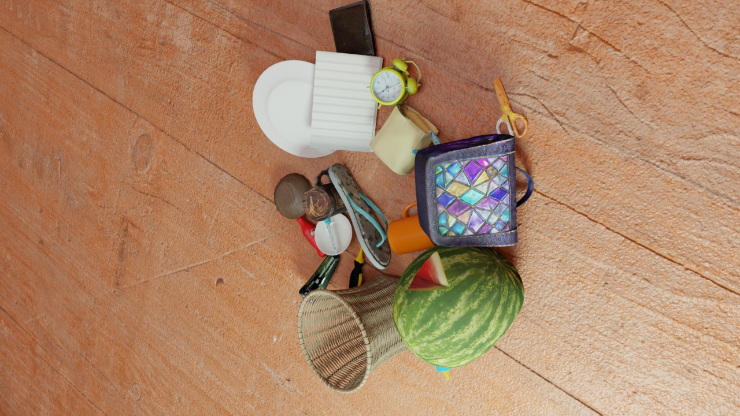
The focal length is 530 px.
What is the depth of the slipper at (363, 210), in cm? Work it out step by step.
Edges: (337, 163), (386, 267)
True span parallel to the image plane ≈ 26.1 cm
Span in pixels = sqrt((386 - 337)^2 + (267 - 163)^2) = 115 px
Distance = focal length * true span / span in pixels = 530 * 26.1 / 115 = 120.3 cm
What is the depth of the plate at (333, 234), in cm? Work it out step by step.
Edges: (335, 214), (335, 255)
True span parallel to the image plane ≈ 9.8 cm
Span in pixels = 255 - 214 = 41 px
Distance = focal length * true span / span in pixels = 530 * 9.8 / 41 = 126.7 cm
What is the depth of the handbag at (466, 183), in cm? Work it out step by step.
Edges: (415, 187), (533, 187)
True span parallel to the image plane ≈ 22.9 cm
Span in pixels = 533 - 415 = 118 px
Distance = focal length * true span / span in pixels = 530 * 22.9 / 118 = 102.9 cm
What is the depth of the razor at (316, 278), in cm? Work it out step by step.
Edges: (337, 255), (304, 297)
True span parallel to the image plane ≈ 13.4 cm
Span in pixels = sqrt((337 - 304)^2 + (297 - 255)^2) = 53 px
Distance = focal length * true span / span in pixels = 530 * 13.4 / 53 = 134.0 cm
